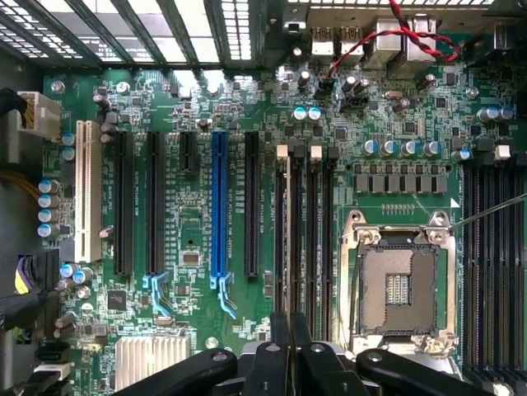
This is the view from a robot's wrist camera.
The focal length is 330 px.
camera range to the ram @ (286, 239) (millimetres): 209
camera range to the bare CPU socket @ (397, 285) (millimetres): 211
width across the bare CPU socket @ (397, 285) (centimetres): 4.9
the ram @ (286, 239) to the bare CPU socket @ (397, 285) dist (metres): 0.079
